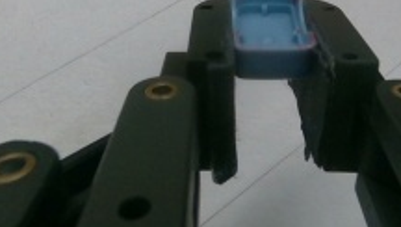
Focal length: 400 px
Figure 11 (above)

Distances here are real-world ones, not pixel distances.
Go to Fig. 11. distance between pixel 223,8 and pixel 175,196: 62 mm
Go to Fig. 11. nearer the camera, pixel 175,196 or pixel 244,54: pixel 175,196
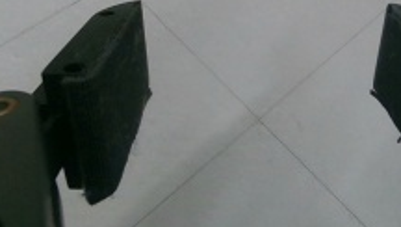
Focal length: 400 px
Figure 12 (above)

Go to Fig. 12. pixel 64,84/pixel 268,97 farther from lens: pixel 268,97
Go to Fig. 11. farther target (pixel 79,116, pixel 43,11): pixel 43,11
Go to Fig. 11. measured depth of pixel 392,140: 68 mm
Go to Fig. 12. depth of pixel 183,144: 148 mm
